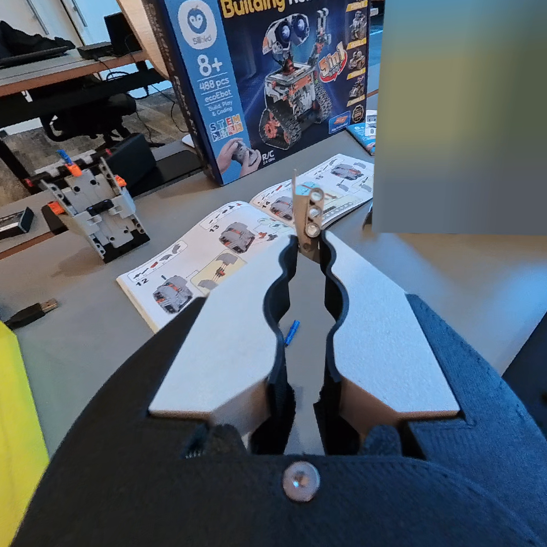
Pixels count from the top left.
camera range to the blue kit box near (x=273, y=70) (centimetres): 43
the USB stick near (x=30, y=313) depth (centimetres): 34
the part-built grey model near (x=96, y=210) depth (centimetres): 35
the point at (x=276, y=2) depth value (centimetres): 38
